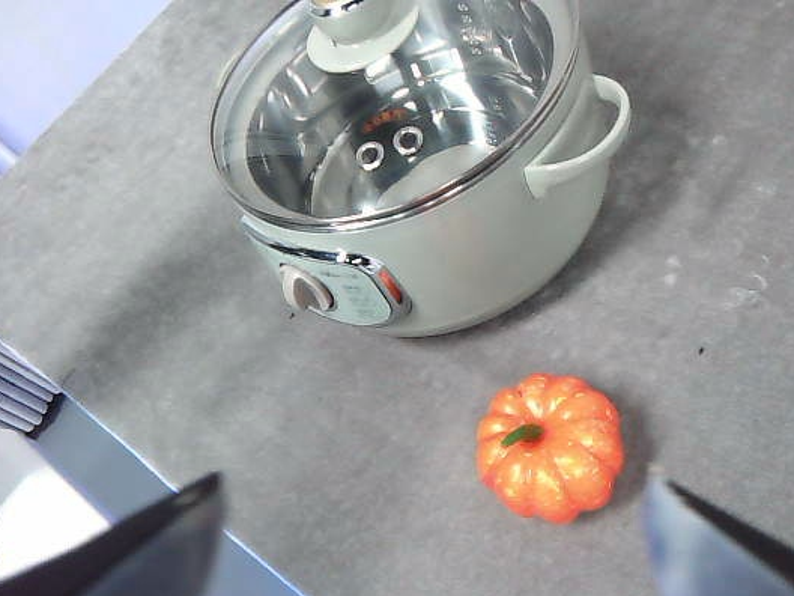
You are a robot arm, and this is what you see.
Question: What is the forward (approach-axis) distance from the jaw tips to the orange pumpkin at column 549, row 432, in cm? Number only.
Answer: 21

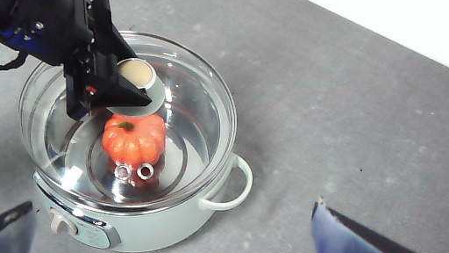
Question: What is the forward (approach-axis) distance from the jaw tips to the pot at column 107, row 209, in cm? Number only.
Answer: 23

